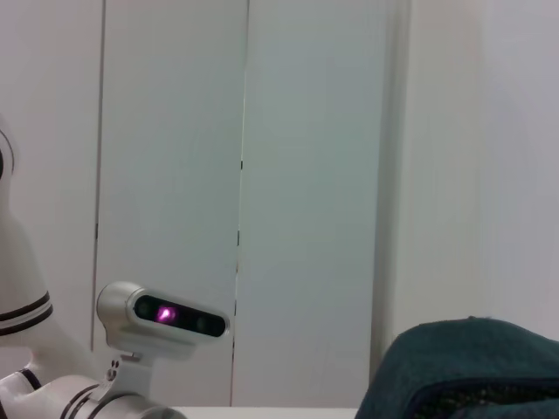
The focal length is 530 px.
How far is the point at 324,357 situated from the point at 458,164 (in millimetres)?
593

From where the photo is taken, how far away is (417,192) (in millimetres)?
1130

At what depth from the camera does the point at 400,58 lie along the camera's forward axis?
1.262 meters

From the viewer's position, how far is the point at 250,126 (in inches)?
51.38

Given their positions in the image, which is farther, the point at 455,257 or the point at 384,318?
the point at 384,318

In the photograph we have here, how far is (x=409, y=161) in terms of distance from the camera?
1.180 meters

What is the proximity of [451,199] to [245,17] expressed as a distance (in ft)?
2.259

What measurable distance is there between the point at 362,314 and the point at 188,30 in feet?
2.674

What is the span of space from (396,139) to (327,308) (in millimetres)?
442

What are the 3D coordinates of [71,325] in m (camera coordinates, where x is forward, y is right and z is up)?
(1.270, -0.510, -0.271)

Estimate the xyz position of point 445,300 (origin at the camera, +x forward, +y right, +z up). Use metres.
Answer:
(0.987, 0.296, -0.166)

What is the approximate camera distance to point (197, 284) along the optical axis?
1310 millimetres

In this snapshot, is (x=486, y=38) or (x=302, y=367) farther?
(x=302, y=367)

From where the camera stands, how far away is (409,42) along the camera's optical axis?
121.6cm

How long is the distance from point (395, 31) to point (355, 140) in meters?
0.282

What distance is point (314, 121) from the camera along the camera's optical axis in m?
1.290

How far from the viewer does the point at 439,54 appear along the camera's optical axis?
1055 mm

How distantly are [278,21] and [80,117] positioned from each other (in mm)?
534

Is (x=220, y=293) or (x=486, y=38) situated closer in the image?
(x=486, y=38)

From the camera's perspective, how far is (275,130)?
130.0 cm

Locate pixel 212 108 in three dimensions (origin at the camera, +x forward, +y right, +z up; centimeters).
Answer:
(131.0, -18.0, 25.5)
